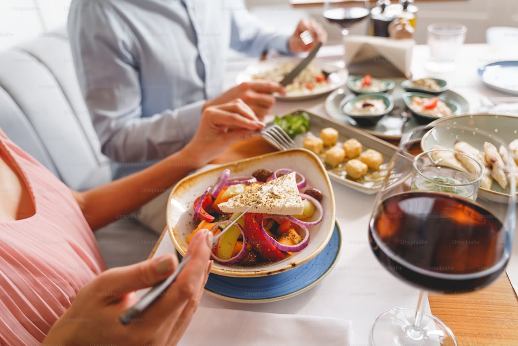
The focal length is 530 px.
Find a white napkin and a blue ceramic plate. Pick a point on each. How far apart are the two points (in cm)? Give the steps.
White napkin: pixel (379, 51), depth ≈ 112.8 cm
Blue ceramic plate: pixel (278, 280), depth ≈ 62.5 cm
Gap in the image plane ≈ 45.4 cm
Depth gap = 112.8 - 62.5 = 50.3 cm
Total distance = sqrt(gap in the image plane^2 + depth gap^2) = sqrt(45.4^2 + 50.3^2) = 67.8 cm
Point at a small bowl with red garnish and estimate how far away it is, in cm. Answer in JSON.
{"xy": [430, 106], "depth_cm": 94.4}
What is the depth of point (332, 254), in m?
0.65
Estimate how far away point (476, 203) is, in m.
0.51
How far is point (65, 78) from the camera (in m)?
1.24
